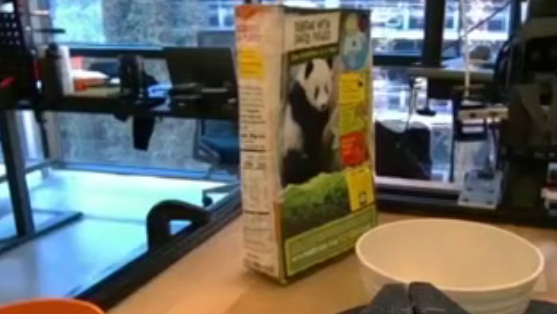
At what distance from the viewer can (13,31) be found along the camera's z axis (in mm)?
2383

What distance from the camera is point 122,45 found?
412.0 cm

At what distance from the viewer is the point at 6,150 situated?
3059 mm

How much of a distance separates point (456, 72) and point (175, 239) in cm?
79.1

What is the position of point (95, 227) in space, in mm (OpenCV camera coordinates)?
(-1007, 402, 3345)

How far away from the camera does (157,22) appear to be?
3969 millimetres

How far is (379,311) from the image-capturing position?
8.9cm

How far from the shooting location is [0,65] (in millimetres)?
2462

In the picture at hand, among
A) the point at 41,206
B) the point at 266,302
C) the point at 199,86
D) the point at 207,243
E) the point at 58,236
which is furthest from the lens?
the point at 41,206

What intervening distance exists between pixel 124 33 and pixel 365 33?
3.69 metres

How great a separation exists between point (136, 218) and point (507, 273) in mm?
3198

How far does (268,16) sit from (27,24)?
2.12 meters

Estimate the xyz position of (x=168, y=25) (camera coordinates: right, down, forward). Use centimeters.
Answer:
(-69.4, -84.2, 394.8)

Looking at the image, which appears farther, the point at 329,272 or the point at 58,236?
the point at 58,236

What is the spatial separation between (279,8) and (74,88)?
2.22m

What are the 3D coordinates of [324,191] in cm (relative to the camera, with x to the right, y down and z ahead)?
(4.9, 3.7, 60.3)

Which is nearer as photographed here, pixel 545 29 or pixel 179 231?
pixel 545 29

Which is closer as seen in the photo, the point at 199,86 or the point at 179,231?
the point at 179,231

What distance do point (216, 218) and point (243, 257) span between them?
0.331ft

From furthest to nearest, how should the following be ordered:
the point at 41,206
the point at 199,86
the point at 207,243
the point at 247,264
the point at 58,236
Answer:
the point at 41,206
the point at 58,236
the point at 199,86
the point at 207,243
the point at 247,264

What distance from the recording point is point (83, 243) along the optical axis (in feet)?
10.18

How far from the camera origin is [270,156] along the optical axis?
1.779 feet

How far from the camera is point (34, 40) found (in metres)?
2.42
